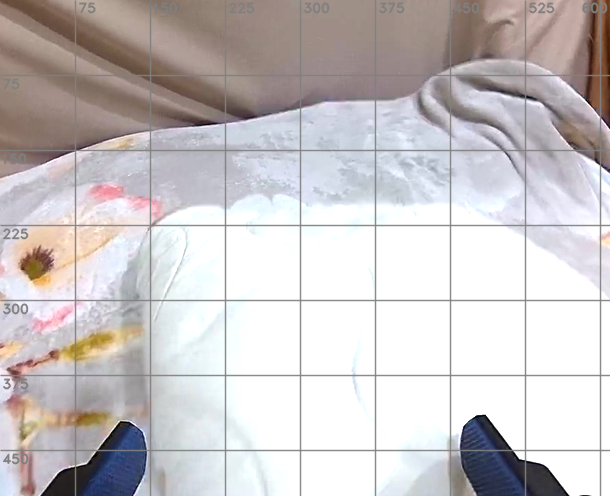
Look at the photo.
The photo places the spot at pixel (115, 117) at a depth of 19 in.
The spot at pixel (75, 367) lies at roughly 10 in from the camera.
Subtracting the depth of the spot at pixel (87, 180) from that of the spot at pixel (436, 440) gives -12 in.
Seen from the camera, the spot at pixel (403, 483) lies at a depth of 4 in.
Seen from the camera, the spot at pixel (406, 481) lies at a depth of 4 in.
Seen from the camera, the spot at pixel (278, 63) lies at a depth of 21 in.
